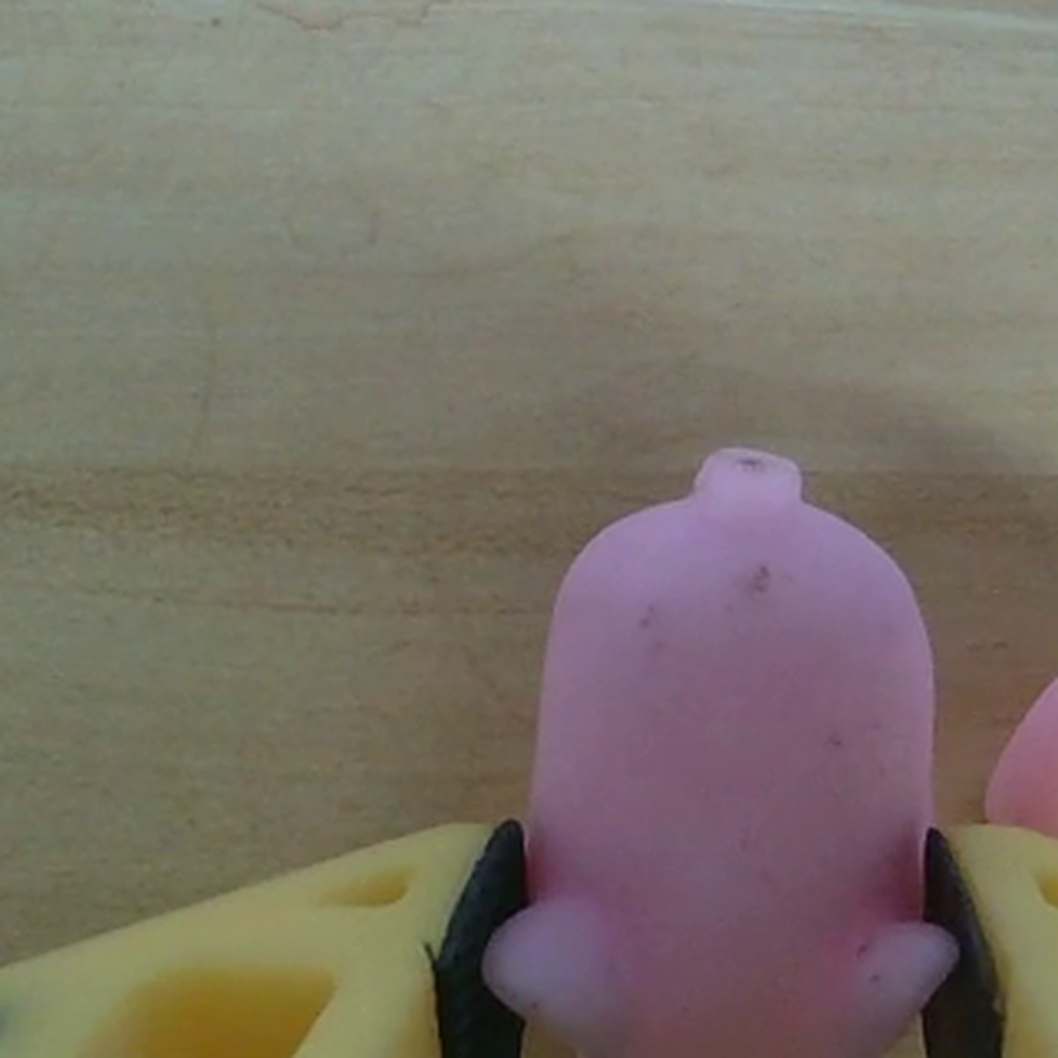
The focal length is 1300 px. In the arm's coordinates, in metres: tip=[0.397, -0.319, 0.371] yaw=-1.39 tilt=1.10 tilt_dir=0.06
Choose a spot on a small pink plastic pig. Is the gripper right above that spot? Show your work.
Small pink plastic pig: pixel (726, 947)
Going straight down, the gripper lands at: (723, 809)
Gap right in the picture ≈ -0.001 m
Gap up in the picture ≈ -0.011 m
Picture right, in the arm's axes = (cos(yaw), sin(yaw)) = (cos(-1.39), sin(-1.39)) = (0.180, -0.984)
Picture up, in the arm's axes = (-sin(yaw), cos(yaw)) = (0.984, 0.180)
Move = gap right * picture right + gap up * picture up = -0.001 * (0.180, -0.984) + (-0.011) * (0.984, 0.180) = (-0.011, -0.001) m
Goal = tip + move = (0.397, -0.319) + (-0.011, -0.001) = (0.386, -0.320) m
Length of the move = sqrt((-0.011)^2 + (-0.001)^2) = 0.011 m
Lined up (within 0.02 m)? 0.011 < 0.02, so yes
